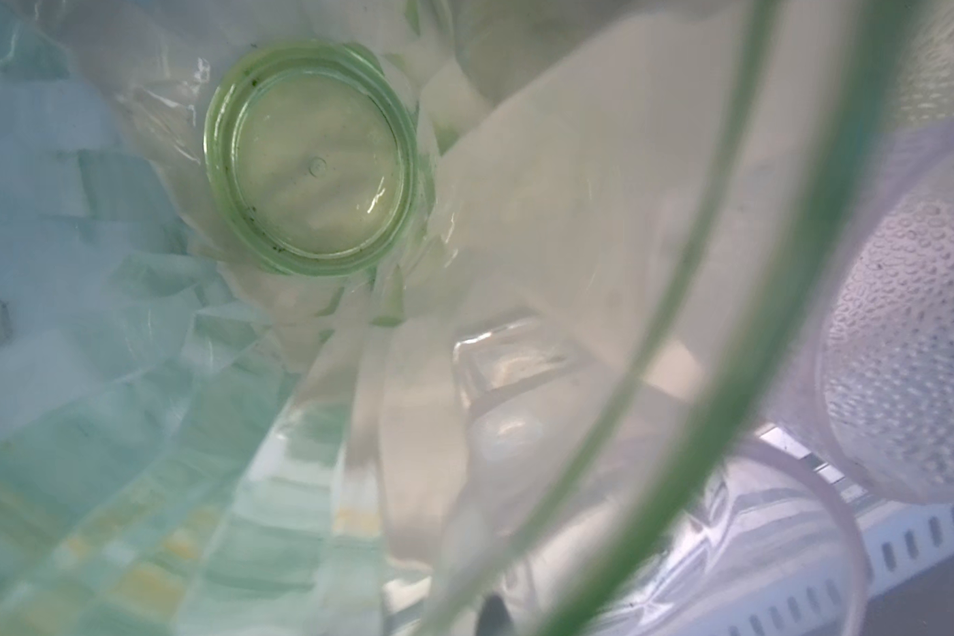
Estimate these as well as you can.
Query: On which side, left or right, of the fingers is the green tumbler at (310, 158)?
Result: left
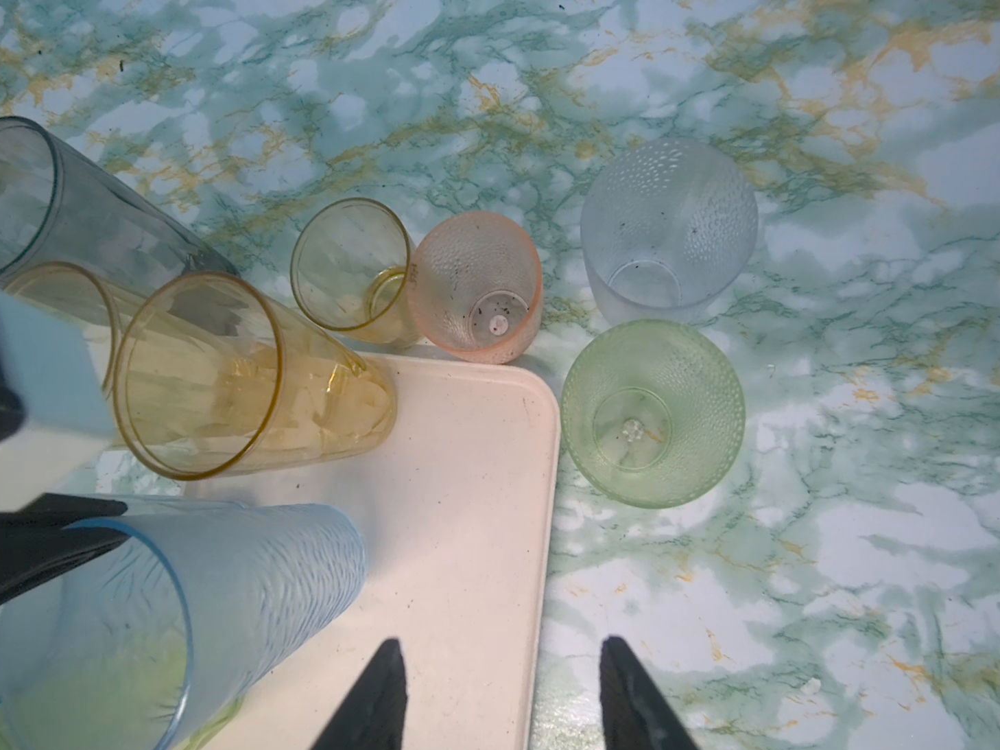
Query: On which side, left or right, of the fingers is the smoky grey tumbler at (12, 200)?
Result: left
